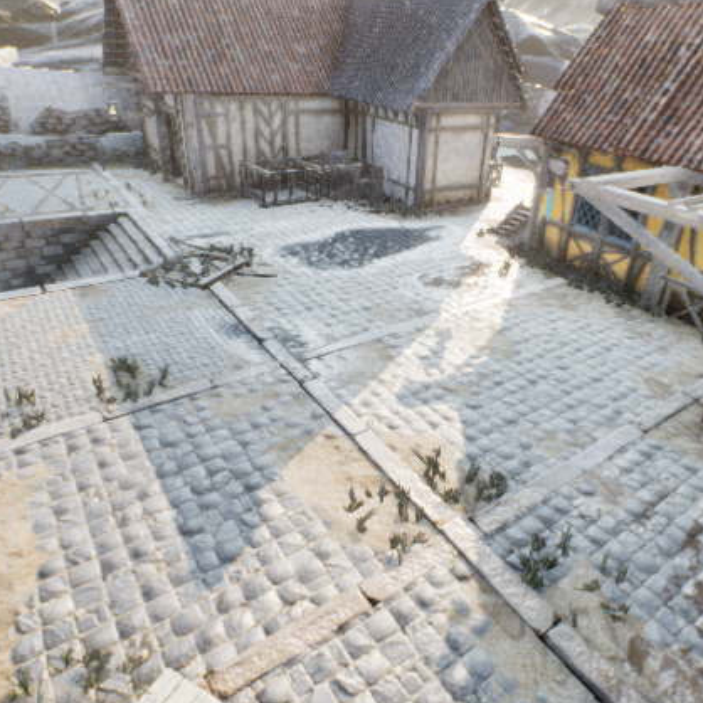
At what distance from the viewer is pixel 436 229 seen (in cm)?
1474

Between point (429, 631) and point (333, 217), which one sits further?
point (333, 217)

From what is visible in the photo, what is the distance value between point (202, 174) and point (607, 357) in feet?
41.9

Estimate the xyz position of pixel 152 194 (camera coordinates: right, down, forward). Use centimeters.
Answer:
(-595, -483, 1686)

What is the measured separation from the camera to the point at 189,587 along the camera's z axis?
536 centimetres

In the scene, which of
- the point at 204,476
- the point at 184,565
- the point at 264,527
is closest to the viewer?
the point at 184,565

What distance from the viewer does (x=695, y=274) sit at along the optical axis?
22.5ft

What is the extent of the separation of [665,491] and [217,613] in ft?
16.8

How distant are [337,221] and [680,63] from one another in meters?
9.00

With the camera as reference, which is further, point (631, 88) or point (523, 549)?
point (631, 88)

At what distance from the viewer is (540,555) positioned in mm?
5533

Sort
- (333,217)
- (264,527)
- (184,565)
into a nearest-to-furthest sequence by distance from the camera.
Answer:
1. (184,565)
2. (264,527)
3. (333,217)

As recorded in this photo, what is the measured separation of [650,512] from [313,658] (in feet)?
13.2

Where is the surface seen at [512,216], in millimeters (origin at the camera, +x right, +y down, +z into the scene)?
(4526, -3811, 14433)

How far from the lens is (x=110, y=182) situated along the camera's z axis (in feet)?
57.9

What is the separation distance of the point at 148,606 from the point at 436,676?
8.57 feet

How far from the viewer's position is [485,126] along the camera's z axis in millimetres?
15832

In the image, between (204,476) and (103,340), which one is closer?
(204,476)

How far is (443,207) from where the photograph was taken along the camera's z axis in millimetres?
16403

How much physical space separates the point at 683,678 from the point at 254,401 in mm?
5750

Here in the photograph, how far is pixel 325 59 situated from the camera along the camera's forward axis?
17418 millimetres

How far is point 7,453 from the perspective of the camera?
22.9ft

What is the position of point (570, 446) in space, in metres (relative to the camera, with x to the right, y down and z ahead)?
(2.94, 1.25, 6.97)
